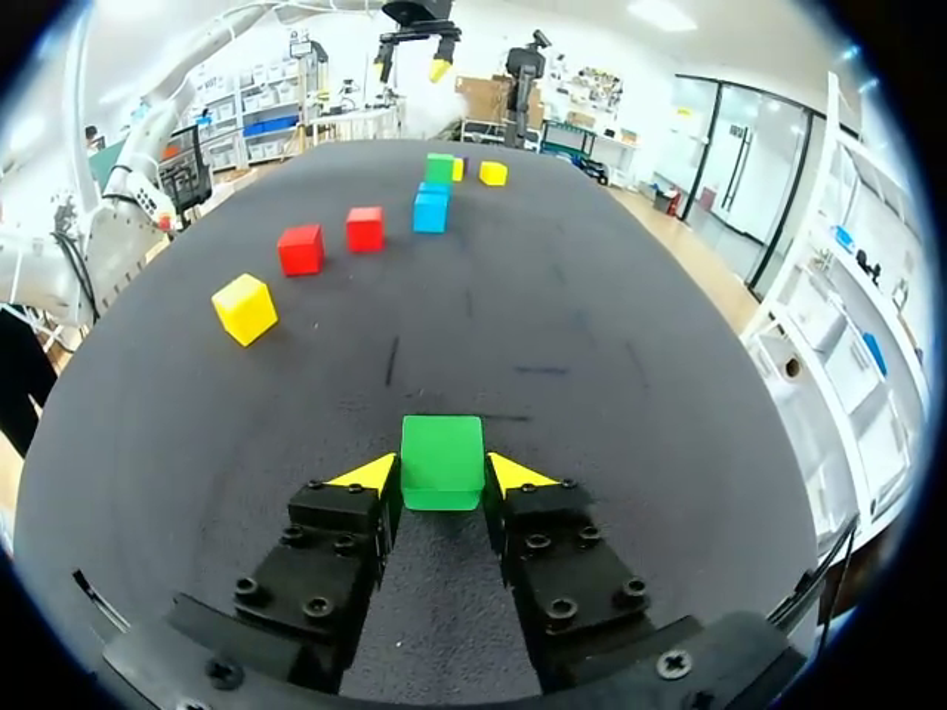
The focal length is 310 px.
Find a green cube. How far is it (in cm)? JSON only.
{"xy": [441, 447], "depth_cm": 10.6}
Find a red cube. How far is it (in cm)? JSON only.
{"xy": [301, 250], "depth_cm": 20.8}
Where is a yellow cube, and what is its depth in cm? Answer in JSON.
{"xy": [244, 306], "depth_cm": 15.6}
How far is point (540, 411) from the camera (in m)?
0.158
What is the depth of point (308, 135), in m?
2.890
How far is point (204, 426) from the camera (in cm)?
12.7
